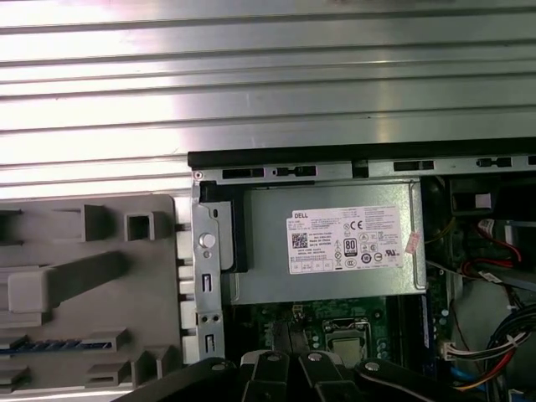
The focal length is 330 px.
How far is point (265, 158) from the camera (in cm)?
21.2
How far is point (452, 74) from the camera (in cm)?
39.0
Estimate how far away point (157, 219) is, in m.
0.343
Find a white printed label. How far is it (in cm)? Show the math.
Pixel: (358, 238)
Edges: (288, 242), (399, 236)
Size in the image = √((399 - 288)² + (242 - 236)²) = 111 px
True size ≈ 7.6 cm
Depth = focal length × true size / size in the image = 330 × 7.6 / 111 = 22.6 cm
